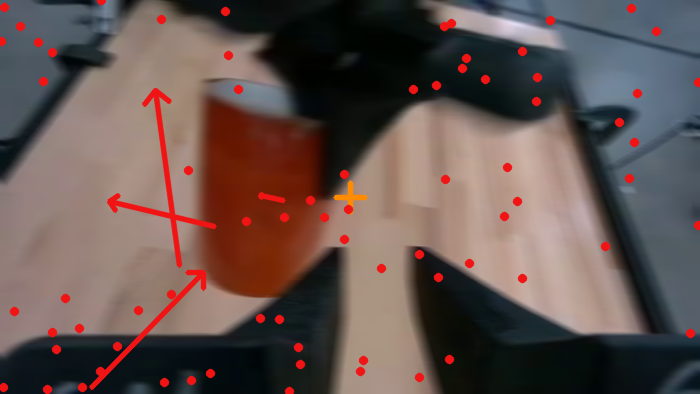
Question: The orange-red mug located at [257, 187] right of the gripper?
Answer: No

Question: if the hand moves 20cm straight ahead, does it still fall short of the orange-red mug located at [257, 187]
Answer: No

